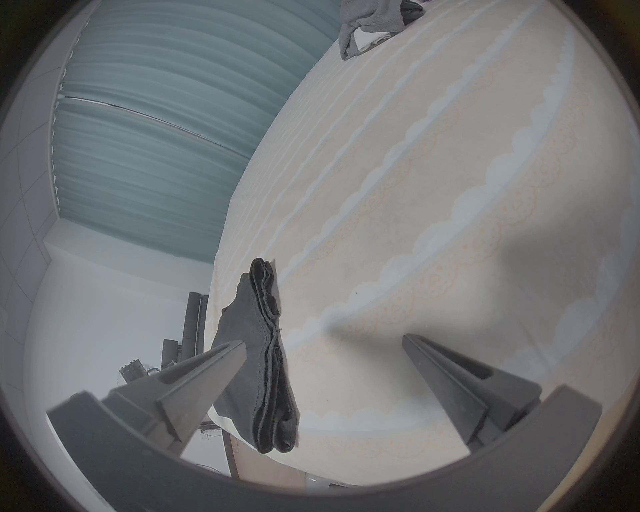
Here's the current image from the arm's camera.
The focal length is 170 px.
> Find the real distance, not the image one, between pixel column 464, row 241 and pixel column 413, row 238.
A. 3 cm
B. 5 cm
A. 3 cm
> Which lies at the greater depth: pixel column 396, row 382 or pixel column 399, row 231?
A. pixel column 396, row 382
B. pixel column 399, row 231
B. pixel column 399, row 231
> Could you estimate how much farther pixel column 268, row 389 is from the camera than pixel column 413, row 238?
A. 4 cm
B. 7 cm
A. 4 cm
